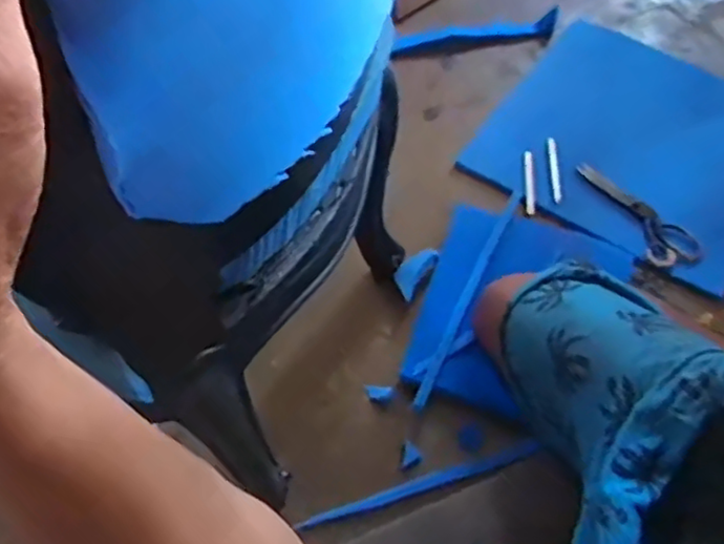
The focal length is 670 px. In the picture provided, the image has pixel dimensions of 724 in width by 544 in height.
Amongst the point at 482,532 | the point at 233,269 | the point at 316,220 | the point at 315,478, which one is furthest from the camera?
the point at 315,478

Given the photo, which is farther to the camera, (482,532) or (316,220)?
(482,532)

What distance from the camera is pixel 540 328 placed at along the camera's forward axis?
737 millimetres

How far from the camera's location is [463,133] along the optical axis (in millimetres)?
1137

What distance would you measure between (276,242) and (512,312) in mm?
391

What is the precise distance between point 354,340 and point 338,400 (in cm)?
8.4

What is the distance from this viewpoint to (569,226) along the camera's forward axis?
3.273ft

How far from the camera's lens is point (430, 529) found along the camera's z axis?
2.294 feet

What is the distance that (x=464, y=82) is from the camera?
1.14 metres

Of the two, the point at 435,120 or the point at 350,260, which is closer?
the point at 350,260

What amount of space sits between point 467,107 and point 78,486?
3.376 ft

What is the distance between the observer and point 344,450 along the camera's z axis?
0.86 meters

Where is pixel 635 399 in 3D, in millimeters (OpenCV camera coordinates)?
(262, 122, 645)

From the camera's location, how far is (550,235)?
1.00 meters

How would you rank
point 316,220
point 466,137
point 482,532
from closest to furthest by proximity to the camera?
point 316,220, point 482,532, point 466,137

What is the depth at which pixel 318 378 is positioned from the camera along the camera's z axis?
34.90 inches

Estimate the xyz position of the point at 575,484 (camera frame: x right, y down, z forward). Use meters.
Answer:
(0.220, 0.219, 0.696)

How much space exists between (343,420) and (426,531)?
0.21 metres

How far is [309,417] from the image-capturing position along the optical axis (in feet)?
2.84

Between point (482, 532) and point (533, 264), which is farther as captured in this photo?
point (533, 264)

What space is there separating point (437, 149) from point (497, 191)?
13.1 cm

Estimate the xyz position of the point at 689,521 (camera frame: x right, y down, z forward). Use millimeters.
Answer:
(274, 208, 563)

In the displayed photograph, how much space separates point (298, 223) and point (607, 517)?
0.37 metres
